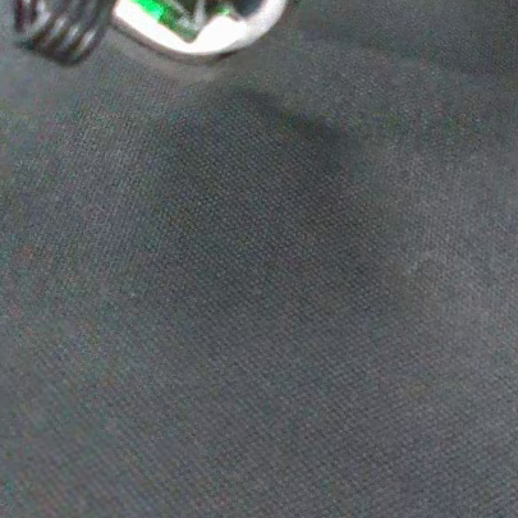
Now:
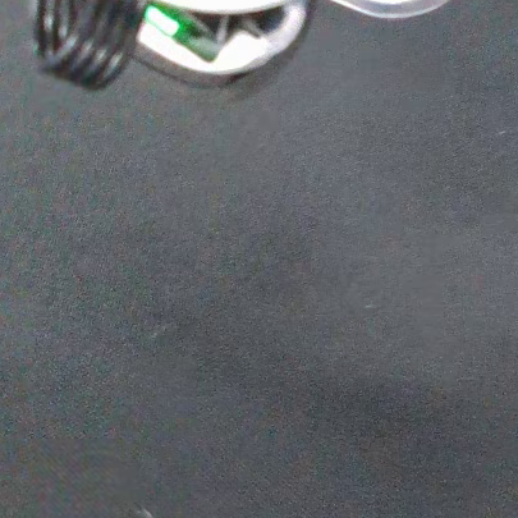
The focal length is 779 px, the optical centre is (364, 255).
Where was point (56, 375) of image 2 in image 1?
[272, 314]
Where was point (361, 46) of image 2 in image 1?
out of view
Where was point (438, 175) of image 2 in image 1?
out of view
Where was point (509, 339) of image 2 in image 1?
out of view
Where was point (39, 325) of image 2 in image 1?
[241, 239]
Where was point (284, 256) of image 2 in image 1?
out of view
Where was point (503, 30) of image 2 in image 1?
out of view
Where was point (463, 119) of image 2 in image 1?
out of view
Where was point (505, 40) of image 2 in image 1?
out of view
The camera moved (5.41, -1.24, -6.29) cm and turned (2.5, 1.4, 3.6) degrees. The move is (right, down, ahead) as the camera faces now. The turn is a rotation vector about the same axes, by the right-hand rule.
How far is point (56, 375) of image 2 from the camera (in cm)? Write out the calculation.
In image 1: (272, 314)
Lens distortion: small
Corrected for the turn = (272, 314) rotated by (-2.5, -1.4, -3.6) degrees = (257, 355)
Disparity in x = 257 − 56 = 201 px
Pixels from centre = 257 − 364 = -107 px
Depth = (focal length × move right − pixels from centre × move ahead) ÷ disparity = (779 × 5.41 − (-107) × (-6.29)) ÷ 201 = (4214.39 − 673.03) ÷ 201 = 3541.36 ÷ 201 = 17.6 cm
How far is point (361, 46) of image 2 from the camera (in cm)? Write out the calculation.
In image 1: out of view, so can't triangulate
Depth by eye ≈ 24.0 cm
